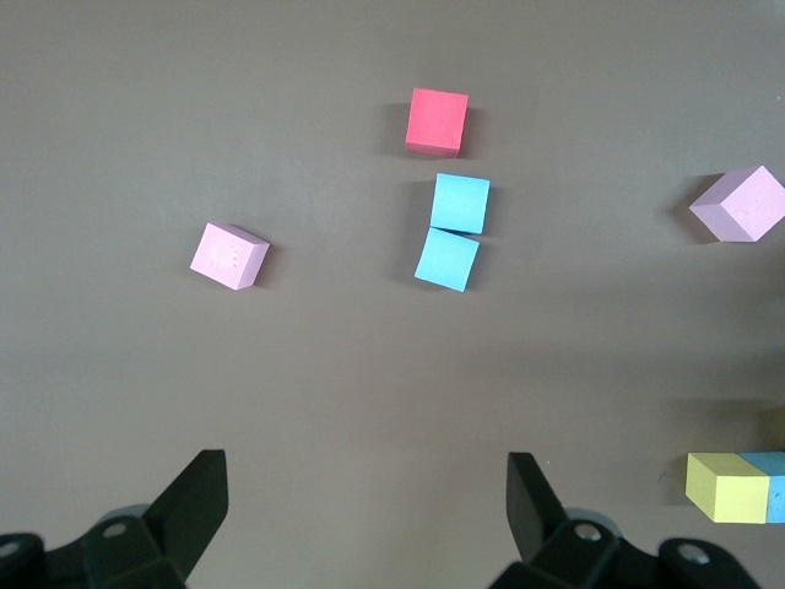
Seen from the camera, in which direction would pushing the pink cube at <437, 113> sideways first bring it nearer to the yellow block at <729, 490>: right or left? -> right
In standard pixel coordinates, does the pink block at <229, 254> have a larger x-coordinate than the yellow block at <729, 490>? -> no
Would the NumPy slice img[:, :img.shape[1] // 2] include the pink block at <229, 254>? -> yes
